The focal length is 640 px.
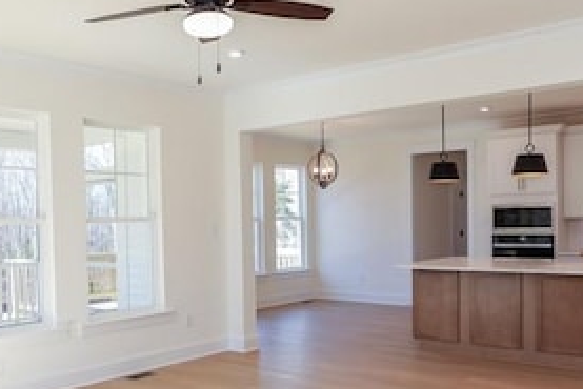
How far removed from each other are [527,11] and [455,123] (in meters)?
4.81

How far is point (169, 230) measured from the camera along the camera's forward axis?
19.9 ft

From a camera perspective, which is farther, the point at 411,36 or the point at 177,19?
the point at 411,36

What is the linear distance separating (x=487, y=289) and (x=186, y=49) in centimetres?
359

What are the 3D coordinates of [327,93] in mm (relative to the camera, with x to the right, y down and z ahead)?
(292, -908, 6055)

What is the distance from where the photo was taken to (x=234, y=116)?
22.0 feet

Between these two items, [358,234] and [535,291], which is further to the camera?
[358,234]

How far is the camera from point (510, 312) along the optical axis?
6197 millimetres

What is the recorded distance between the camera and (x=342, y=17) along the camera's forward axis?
4.42 metres

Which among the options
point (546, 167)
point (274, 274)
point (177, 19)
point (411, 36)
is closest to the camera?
point (177, 19)

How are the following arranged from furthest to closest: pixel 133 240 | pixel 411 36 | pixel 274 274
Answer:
pixel 274 274, pixel 133 240, pixel 411 36

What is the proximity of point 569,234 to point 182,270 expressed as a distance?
505 centimetres

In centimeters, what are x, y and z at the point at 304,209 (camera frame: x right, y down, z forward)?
(16, 27, 1078)

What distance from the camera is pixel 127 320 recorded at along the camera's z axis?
557 centimetres

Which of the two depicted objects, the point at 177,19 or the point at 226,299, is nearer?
the point at 177,19

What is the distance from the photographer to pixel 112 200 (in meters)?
5.85

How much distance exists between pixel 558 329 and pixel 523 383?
777mm

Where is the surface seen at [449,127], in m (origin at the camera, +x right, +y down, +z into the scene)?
(2.14, -0.91, 9.46)

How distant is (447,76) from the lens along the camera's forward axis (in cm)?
539

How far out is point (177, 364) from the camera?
19.4ft

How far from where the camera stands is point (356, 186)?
410 inches

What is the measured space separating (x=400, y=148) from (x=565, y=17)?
17.6ft

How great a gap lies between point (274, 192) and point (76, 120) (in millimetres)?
5181
